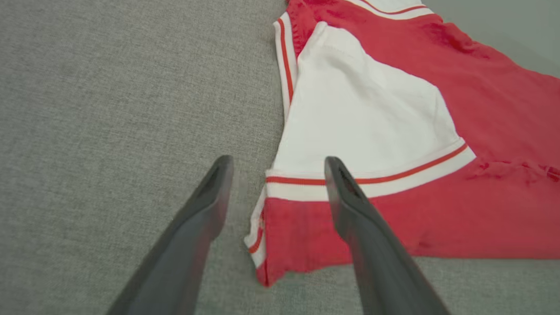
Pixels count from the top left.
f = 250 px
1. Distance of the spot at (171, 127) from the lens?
About 14.1 cm
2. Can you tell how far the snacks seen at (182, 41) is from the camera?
Not in frame
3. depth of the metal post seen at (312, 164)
No metal post in view
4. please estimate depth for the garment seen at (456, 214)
About 17.9 cm
